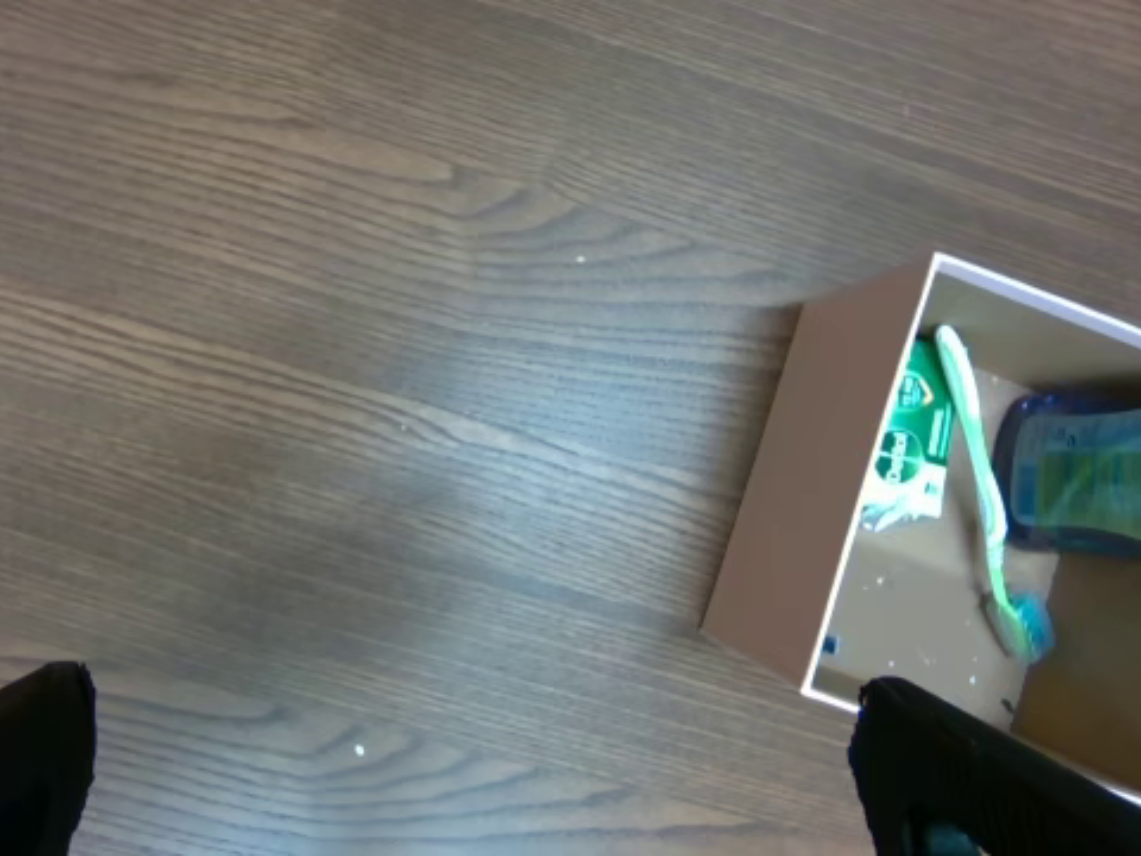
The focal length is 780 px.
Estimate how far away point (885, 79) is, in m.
0.42
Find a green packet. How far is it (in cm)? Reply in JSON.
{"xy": [909, 474], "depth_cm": 38.2}
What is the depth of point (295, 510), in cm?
38.2
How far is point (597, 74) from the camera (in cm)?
40.5
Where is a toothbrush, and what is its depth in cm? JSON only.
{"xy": [1018, 614], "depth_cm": 40.0}
